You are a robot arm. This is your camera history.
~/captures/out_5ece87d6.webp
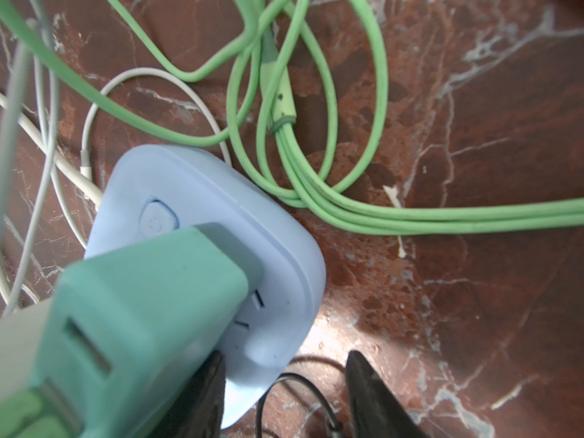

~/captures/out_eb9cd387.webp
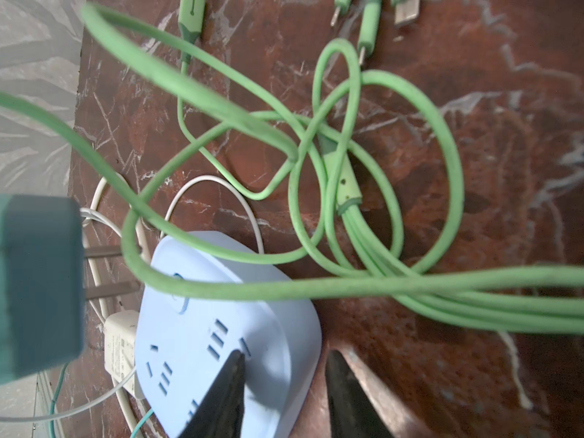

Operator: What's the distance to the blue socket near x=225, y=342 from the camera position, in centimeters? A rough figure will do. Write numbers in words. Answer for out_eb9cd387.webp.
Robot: Ten centimetres
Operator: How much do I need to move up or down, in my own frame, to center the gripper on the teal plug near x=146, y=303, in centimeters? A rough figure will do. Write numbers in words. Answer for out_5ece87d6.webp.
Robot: Up by five centimetres
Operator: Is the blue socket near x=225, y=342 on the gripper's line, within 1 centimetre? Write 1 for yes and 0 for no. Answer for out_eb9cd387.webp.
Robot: 0
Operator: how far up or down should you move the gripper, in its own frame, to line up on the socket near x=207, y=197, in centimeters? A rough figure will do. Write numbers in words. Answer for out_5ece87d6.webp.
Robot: Up by six centimetres
